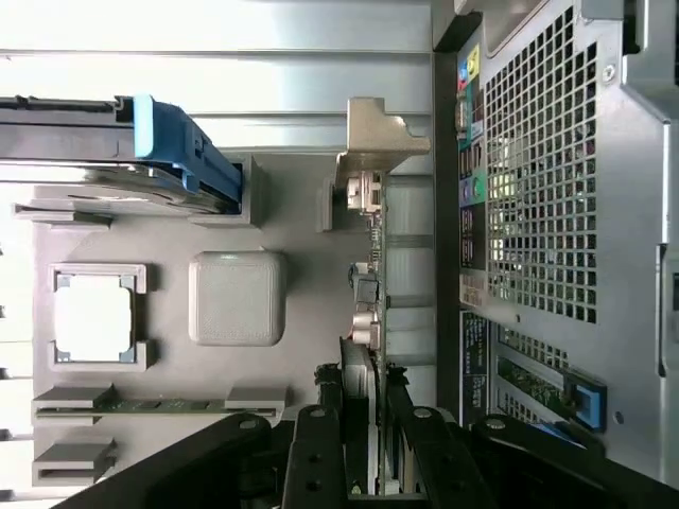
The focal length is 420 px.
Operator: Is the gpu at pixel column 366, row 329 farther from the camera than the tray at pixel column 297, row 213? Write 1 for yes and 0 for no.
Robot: 0
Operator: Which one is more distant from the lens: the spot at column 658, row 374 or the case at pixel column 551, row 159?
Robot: That would be the case at pixel column 551, row 159.
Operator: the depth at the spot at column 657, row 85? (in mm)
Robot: Maybe 121 mm.
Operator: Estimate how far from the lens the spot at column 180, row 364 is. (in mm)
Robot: Somewhere near 262 mm.
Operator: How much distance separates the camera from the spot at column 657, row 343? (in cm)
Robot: Depth: 11.1 cm.
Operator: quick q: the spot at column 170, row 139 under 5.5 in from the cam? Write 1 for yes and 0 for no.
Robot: 1
